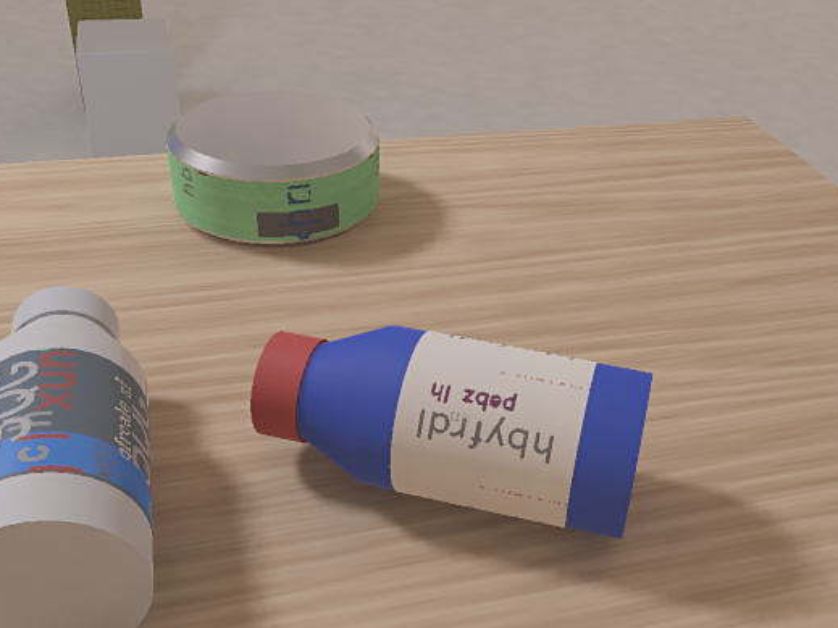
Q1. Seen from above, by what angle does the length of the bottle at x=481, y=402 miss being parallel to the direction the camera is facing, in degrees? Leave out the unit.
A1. 75

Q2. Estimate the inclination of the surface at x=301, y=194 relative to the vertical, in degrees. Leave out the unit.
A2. 0

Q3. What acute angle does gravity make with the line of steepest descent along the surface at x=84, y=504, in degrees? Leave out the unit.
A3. 61

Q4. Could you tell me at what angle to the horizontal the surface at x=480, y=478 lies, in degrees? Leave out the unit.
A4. 88

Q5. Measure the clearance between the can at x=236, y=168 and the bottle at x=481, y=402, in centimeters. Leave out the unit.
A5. 10.1

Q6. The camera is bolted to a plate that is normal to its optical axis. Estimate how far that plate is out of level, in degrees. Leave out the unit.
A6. 57

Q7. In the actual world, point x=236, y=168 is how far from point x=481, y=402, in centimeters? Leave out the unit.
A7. 17.0

